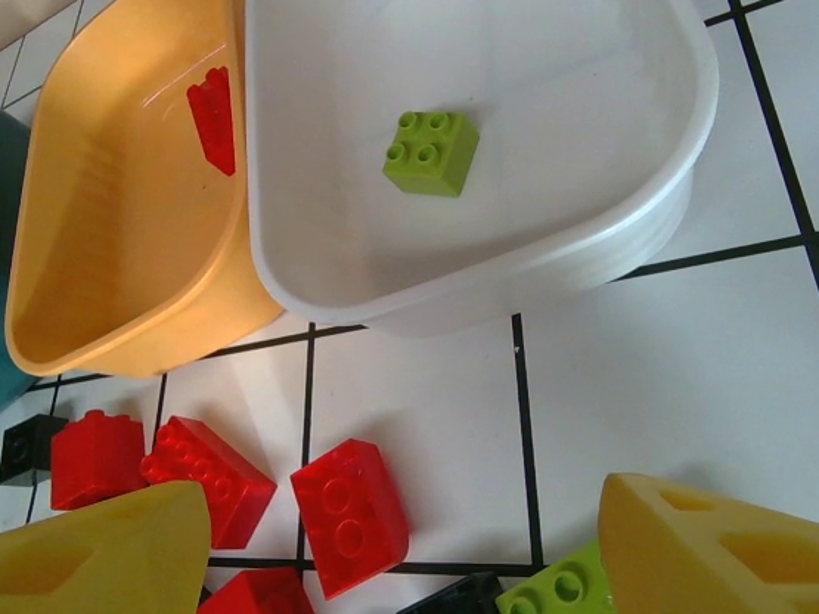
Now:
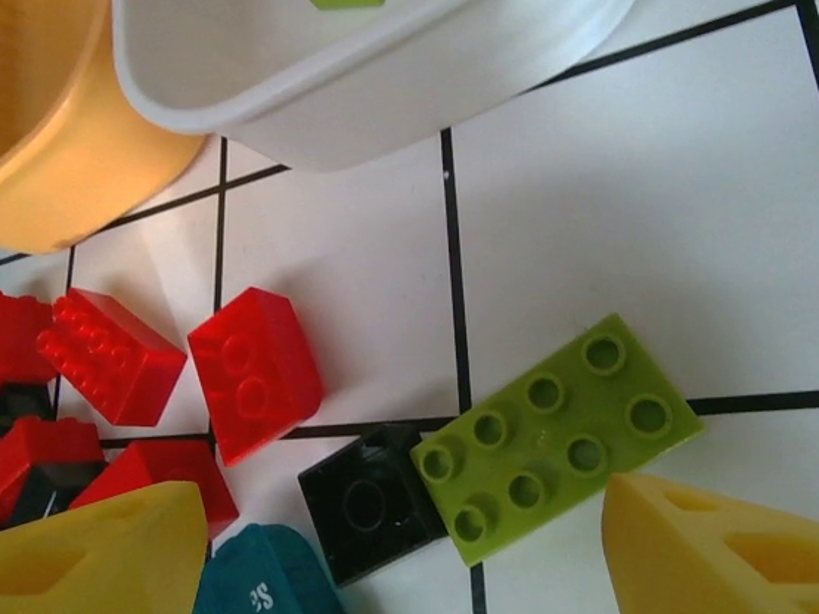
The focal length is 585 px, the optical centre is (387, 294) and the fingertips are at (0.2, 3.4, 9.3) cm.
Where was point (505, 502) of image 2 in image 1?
out of view
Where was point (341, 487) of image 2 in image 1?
out of view
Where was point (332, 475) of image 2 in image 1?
out of view
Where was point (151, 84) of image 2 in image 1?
[282, 276]
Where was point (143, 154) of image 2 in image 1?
[251, 308]
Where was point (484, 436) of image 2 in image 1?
[563, 593]
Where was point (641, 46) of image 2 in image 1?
[681, 260]
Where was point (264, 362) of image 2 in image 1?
[362, 506]
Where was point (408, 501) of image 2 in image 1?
out of view
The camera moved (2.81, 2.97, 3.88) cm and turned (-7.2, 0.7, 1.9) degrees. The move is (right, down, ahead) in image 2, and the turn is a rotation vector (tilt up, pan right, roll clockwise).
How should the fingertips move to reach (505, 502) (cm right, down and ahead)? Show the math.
Match in image 1: out of view, so can't triangulate
Depth by eye ~ 13.7 cm
Right of the camera = (x - centre x) * depth / focal length = (505 - 387) * 13.7 / 585 = 2.8 cm
Down from the camera = (y - centre y) * depth / focal length = (502 - 294) * 13.7 / 585 = 4.9 cm
From the fingertips = (right, down, depth) - fingertips = (2.8, 4.9, 13.7) - (0.2, 3.4, 9.3) = (2.6, 1.5, 4.4) cm
Between the fingers? no
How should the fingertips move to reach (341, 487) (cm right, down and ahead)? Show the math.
Match in image 1: out of view, so can't triangulate
Depth by eye ~ 15.7 cm
Right of the camera = (x - centre x) * depth / focal length = (341 - 387) * 15.7 / 585 = -1.2 cm
Down from the camera = (y - centre y) * depth / focal length = (487 - 294) * 15.7 / 585 = 5.2 cm
From the fingertips = (right, down, depth) - fingertips = (-1.2, 5.2, 15.7) - (0.2, 3.4, 9.3) = (-1.4, 1.8, 6.4) cm
Between the fingers? no
